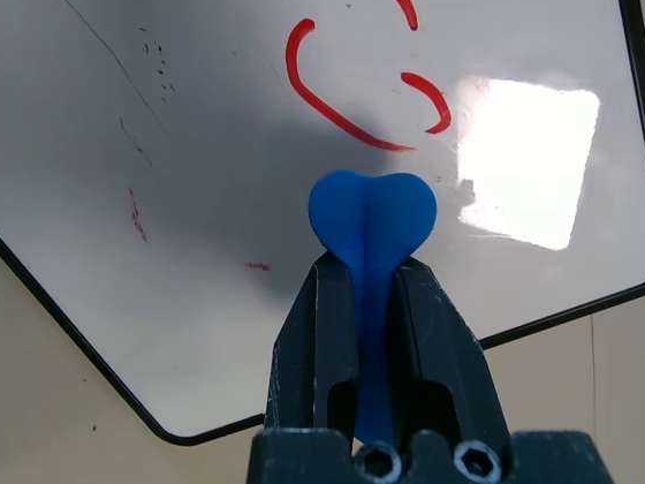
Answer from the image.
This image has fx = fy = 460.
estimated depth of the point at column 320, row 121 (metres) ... 0.15
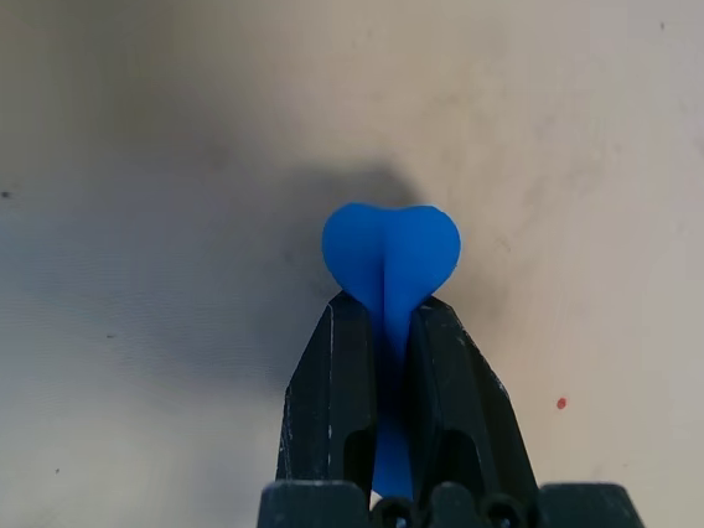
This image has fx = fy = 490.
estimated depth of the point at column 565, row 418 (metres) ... 0.12
